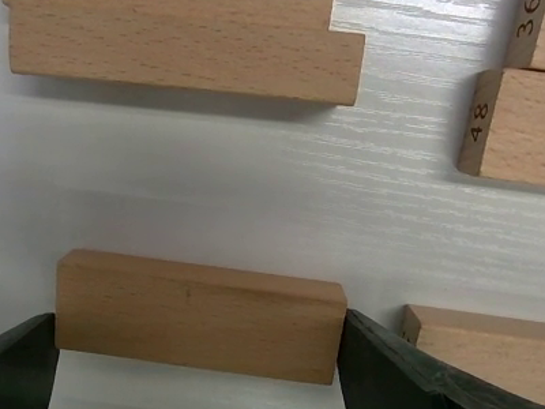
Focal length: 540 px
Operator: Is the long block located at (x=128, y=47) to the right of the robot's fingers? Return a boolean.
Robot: False
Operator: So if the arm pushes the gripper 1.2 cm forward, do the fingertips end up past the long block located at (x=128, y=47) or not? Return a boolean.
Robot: False
